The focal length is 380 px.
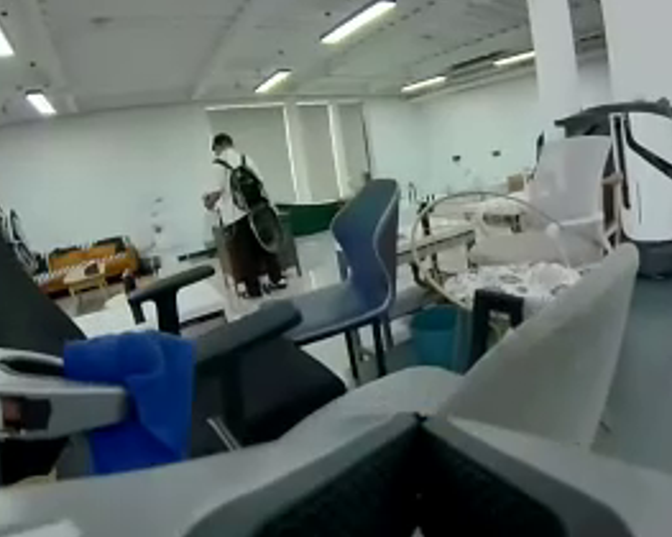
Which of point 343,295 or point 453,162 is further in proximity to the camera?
point 453,162

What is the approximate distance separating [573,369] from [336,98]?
6.32 m

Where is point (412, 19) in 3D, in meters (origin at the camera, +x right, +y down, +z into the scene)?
(0.783, -2.864, 3.792)

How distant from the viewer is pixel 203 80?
16.181 feet

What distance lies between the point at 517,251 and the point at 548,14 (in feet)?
6.64

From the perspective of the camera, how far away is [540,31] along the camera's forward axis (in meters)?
2.21

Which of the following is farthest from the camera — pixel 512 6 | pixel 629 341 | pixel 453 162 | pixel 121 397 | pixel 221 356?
pixel 453 162

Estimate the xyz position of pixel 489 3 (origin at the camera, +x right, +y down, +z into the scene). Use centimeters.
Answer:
(158.0, -291.7, 337.5)

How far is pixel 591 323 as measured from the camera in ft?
0.69

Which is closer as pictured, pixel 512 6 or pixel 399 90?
pixel 512 6

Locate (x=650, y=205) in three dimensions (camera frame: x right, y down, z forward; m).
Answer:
(1.715, -0.318, 1.638)

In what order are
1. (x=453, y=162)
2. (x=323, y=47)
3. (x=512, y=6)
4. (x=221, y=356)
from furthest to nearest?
(x=453, y=162), (x=323, y=47), (x=512, y=6), (x=221, y=356)

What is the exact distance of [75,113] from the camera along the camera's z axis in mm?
5244

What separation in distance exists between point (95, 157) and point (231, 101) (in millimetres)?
2277

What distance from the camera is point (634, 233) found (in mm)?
1732

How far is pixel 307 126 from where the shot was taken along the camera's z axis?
19.866 feet

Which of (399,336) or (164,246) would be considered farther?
(164,246)

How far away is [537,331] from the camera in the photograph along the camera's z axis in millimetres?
199

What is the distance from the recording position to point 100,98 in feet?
17.18

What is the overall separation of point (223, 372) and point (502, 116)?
6689 millimetres

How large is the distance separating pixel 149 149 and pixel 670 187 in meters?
6.49

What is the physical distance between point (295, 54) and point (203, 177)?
2448 mm

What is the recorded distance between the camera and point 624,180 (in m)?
1.71
